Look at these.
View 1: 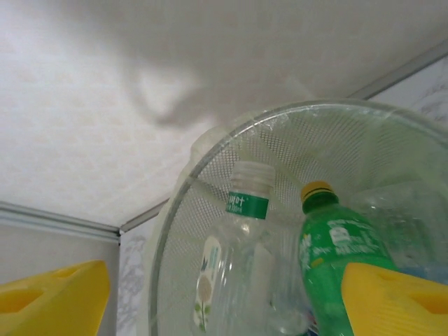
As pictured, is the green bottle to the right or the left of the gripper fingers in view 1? Right
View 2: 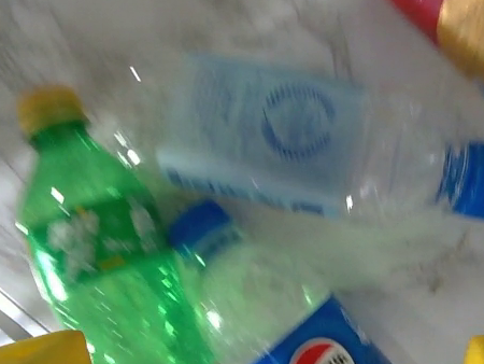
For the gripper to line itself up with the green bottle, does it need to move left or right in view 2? Left
